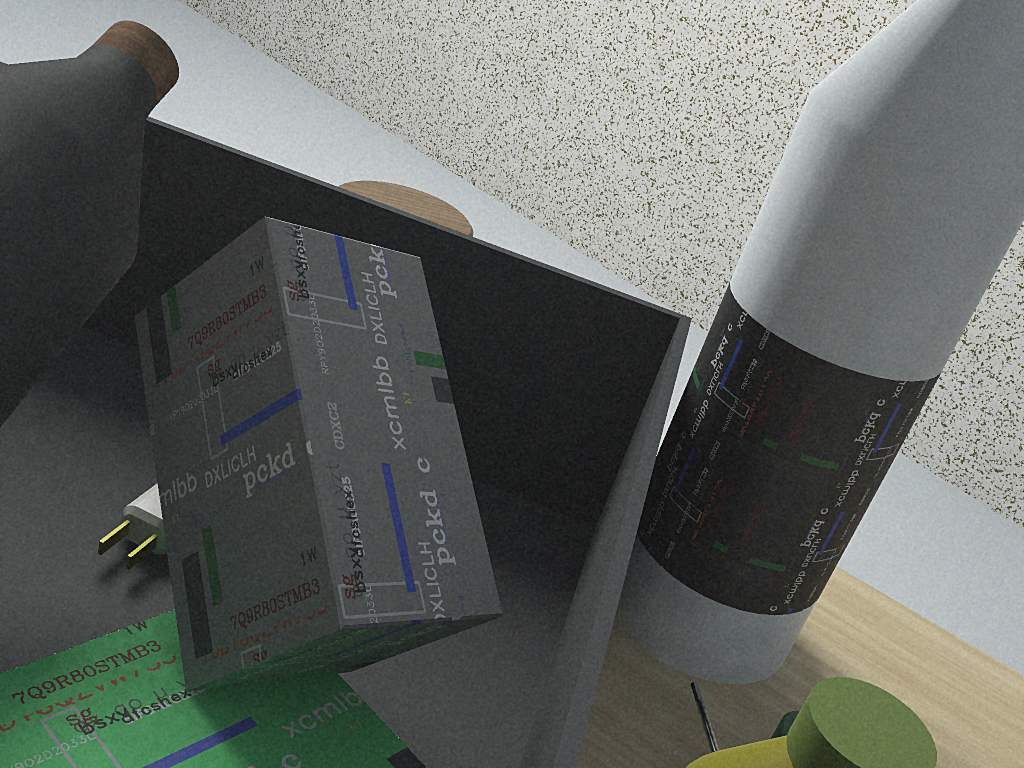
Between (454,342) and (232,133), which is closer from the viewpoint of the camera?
(454,342)

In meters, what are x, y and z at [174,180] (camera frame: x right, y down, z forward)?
(-0.156, -0.094, 0.526)

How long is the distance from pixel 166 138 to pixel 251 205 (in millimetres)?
48

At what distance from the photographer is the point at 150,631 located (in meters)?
0.36

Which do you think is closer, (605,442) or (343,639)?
(343,639)

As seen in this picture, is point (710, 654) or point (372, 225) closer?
point (710, 654)

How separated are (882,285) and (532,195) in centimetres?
304.6

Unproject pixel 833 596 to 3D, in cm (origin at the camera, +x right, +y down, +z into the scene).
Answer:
(15.9, 10.5, 56.3)

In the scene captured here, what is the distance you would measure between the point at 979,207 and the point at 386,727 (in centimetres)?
25.6

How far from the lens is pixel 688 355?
2.91m

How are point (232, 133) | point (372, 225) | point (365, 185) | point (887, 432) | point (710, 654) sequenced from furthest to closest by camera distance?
point (232, 133), point (365, 185), point (372, 225), point (710, 654), point (887, 432)

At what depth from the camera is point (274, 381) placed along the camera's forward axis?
0.33 meters

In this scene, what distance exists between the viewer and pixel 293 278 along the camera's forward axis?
1.102ft

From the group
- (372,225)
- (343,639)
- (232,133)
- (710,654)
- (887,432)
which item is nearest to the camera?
(343,639)

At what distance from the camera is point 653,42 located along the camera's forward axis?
9.896 feet

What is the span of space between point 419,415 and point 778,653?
0.22 m

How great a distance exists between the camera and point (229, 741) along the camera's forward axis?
1.078ft

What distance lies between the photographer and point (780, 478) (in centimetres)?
43.3

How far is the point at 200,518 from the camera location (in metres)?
0.34

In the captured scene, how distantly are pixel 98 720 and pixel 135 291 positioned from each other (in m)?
0.28

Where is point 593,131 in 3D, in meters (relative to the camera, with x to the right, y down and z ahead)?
(0.229, -0.711, 3.200)

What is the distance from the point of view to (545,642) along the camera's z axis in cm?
46.9

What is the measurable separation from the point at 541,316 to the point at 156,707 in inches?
9.75
